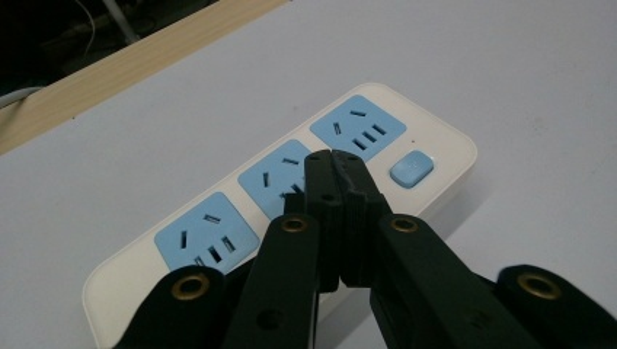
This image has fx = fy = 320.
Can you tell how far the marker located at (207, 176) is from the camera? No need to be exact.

The camera can't see the marker from here.

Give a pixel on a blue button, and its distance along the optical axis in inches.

(411, 170), 5 in

